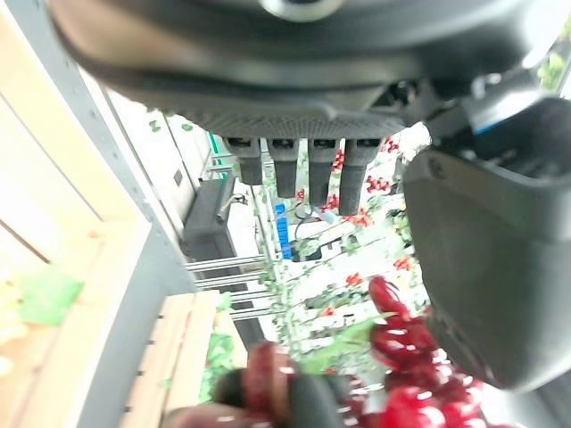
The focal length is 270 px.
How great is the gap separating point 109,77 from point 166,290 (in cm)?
82.7

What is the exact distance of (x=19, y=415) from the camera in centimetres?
28.2

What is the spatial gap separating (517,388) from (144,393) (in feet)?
2.27

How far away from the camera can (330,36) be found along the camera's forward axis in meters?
0.04

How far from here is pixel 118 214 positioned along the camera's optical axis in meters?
0.44

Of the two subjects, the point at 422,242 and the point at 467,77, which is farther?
the point at 422,242

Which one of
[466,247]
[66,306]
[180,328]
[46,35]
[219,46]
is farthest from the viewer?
[180,328]

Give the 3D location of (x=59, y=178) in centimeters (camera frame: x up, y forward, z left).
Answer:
(6.2, 38.3, 34.3)

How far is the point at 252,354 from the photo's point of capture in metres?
0.14

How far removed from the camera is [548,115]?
0.176ft

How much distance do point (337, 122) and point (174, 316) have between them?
2.536 ft

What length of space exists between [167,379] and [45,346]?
0.31m

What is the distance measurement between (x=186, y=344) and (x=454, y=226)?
0.72m

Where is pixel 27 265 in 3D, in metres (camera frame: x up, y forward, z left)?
(-0.062, 0.386, 0.395)

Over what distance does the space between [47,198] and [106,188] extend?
8.4cm

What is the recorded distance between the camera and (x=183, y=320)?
0.70 metres

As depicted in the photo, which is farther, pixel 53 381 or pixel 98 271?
pixel 98 271

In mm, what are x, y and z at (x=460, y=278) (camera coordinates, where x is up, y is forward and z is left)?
(-16, 75, -44)

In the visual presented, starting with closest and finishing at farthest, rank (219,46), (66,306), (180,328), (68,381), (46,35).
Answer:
1. (219,46)
2. (68,381)
3. (66,306)
4. (46,35)
5. (180,328)

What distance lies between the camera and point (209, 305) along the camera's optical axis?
73.1 centimetres

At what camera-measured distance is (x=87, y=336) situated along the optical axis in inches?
13.55

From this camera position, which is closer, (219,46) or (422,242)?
(219,46)

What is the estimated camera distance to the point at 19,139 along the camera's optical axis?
1.129 feet
